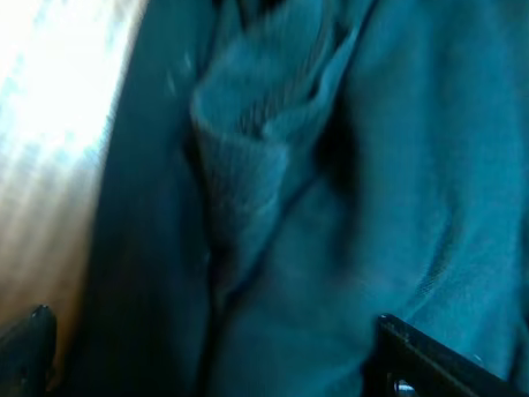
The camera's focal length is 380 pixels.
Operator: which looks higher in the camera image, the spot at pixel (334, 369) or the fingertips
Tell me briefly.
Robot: The fingertips are higher in the camera image.
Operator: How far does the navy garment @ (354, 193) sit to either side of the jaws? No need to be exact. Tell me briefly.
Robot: Best guess: 42 mm to the right.
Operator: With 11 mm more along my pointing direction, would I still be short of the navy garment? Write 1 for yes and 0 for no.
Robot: 1
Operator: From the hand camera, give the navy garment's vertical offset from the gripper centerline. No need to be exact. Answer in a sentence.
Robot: The navy garment is 24 mm up.
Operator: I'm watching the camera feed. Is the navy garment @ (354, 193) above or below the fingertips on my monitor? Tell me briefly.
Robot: The navy garment @ (354, 193) appears above the fingertips in the image.
